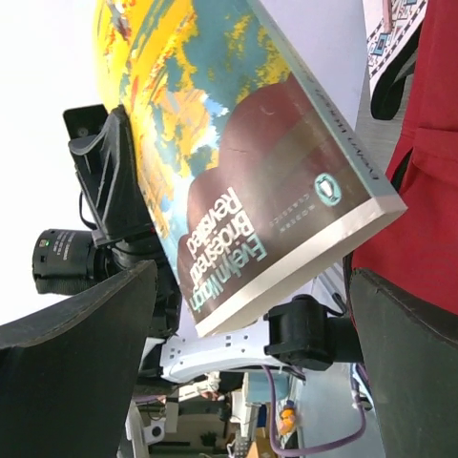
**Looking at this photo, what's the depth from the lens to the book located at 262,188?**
0.13 meters

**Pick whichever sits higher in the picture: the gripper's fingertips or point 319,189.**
point 319,189

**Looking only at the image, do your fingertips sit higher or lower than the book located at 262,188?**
lower

